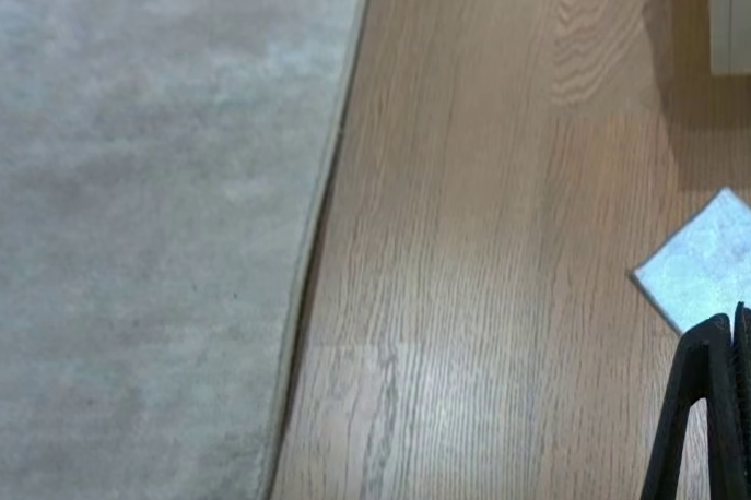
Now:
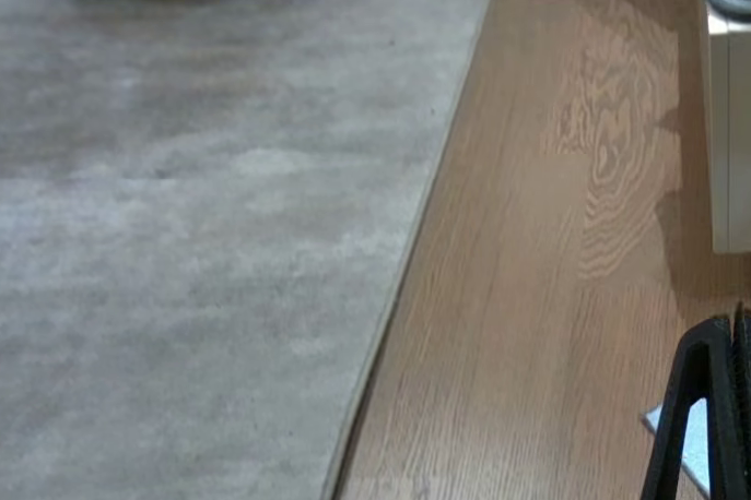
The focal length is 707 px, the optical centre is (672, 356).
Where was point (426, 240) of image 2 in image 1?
[369, 54]
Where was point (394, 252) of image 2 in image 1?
[332, 70]
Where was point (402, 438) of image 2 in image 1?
[362, 298]
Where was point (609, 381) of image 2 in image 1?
[591, 230]
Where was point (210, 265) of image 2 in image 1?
[114, 87]
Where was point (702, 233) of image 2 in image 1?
[697, 43]
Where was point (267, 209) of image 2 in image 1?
[172, 12]
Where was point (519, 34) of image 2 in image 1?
out of view
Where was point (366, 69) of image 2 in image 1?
out of view
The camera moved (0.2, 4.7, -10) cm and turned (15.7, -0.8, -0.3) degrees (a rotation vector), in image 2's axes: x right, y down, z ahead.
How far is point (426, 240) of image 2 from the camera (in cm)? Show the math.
Match in image 1: (369, 54)
Lens distortion: small
Corrected for the turn = (369, 54) rotated by (-15.7, 0.8, 0.3) degrees = (403, 263)
Disparity in x = 403 - 426 = -23 px
Pixels from centre = 403 - 672 = -269 px
Depth = (focal length * move right - pixels from centre * move ahead) / disparity = (707 * 0.2 - (-269) * (-10)) / (-23) = (141.4 - 2690) / (-23) = -2548.6 / (-23) = 110.8 cm
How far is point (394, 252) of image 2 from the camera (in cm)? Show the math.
Match in image 1: (332, 70)
Lens distortion: small
Corrected for the turn = (332, 70) rotated by (-15.7, 0.8, 0.3) degrees = (367, 277)
Disparity in x = 367 - 394 = -27 px
Pixels from centre = 367 - 672 = -305 px
Depth = (focal length * move right - pixels from centre * move ahead) / disparity = (707 * 0.2 - (-305) * (-10)) / (-27) = (141.4 - 3050) / (-27) = -2908.6 / (-27) = 107.7 cm
